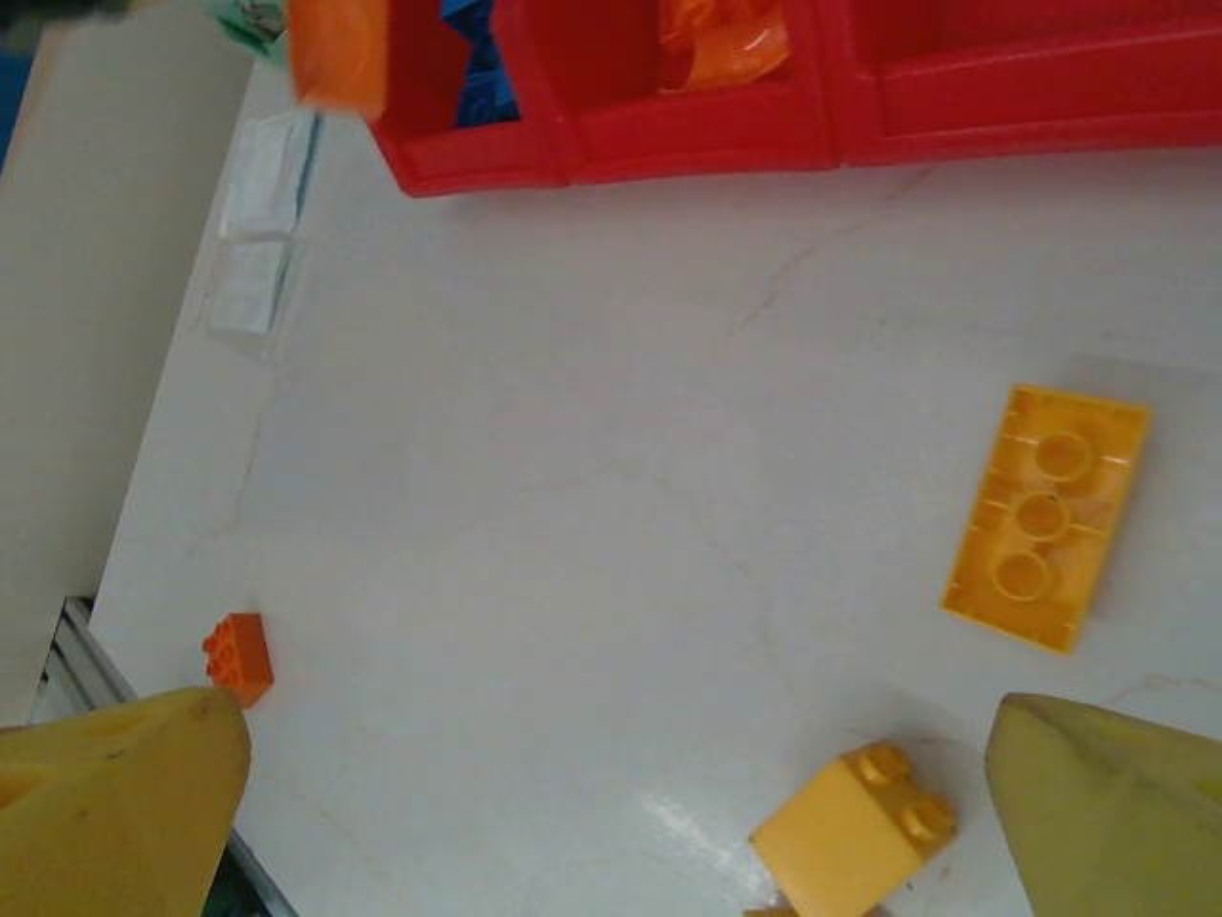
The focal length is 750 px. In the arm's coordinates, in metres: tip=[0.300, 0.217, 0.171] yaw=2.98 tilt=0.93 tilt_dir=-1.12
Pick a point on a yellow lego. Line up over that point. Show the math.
Yellow lego: pixel (1054, 488)
Going straight down, the gripper lands at: (947, 683)
Offset right in the image ≈ 0.035 m
Offset up in the image ≈ 0.050 m
Image right, in the arm's axes = (cos(yaw), sin(yaw)) = (cos(2.98), sin(2.98)) = (-0.987, 0.161)
Image up, in the arm's axes = (-sin(yaw), cos(yaw)) = (-0.161, -0.987)
Move = offset right * image right + offset up * image up = 0.035 * (-0.987, 0.161) + 0.050 * (-0.161, -0.987) = (-0.043, -0.044) m
Goal = tip + move = (0.300, 0.217) + (-0.043, -0.044) = (0.257, 0.173) m
Length of the move = sqrt((-0.043)^2 + (-0.044)^2) = 0.062 m
Lined up before the move (within 0.02 m)? 0.062 >= 0.02, so no
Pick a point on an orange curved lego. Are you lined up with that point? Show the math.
Orange curved lego: pixel (337, 37)
Going straight down, the gripper lands at: (947, 683)
Offset right in the image ≈ -0.101 m
Offset up in the image ≈ 0.169 m
Image right, in the arm's axes = (cos(yaw), sin(yaw)) = (cos(2.98), sin(2.98)) = (-0.987, 0.161)
Image up, in the arm's axes = (-sin(yaw), cos(yaw)) = (-0.161, -0.987)
Move = offset right * image right + offset up * image up = -0.101 * (-0.987, 0.161) + 0.169 * (-0.161, -0.987) = (0.072, -0.183) m
Goal = tip + move = (0.300, 0.217) + (0.072, -0.183) = (0.372, 0.034) m
Length of the move = sqrt(0.072^2 + (-0.183)^2) = 0.197 m
Lined up (within 0.02 m)? 0.197 >= 0.02, so no
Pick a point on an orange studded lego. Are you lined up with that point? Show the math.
Orange studded lego: pixel (239, 667)
Going straight down, the gripper lands at: (947, 683)
Offset right in the image ≈ -0.381 m
Offset up in the image ≈ -0.002 m
Image right, in the arm's axes = (cos(yaw), sin(yaw)) = (cos(2.98), sin(2.98)) = (-0.987, 0.161)
Image up, in the arm's axes = (-sin(yaw), cos(yaw)) = (-0.161, -0.987)
Move = offset right * image right + offset up * image up = -0.381 * (-0.987, 0.161) + (-0.002) * (-0.161, -0.987) = (0.376, -0.059) m
Goal = tip + move = (0.300, 0.217) + (0.376, -0.059) = (0.676, 0.158) m
Length of the move = sqrt(0.376^2 + (-0.059)^2) = 0.381 m
Lined up (within 0.02 m)? 0.381 >= 0.02, so no
